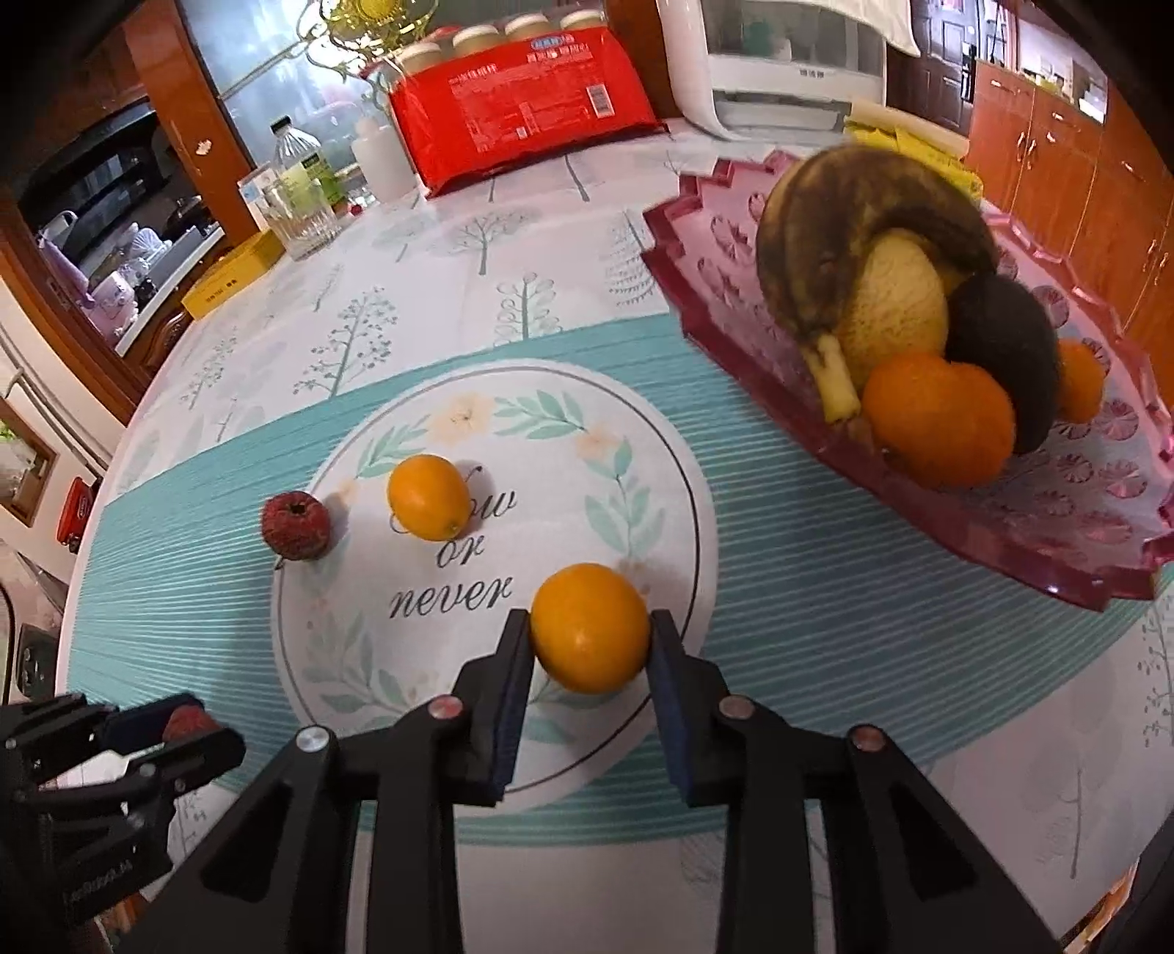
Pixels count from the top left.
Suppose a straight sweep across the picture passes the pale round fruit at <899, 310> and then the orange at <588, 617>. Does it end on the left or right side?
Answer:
Left
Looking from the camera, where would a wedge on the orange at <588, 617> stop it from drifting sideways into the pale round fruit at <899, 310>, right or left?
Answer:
Right
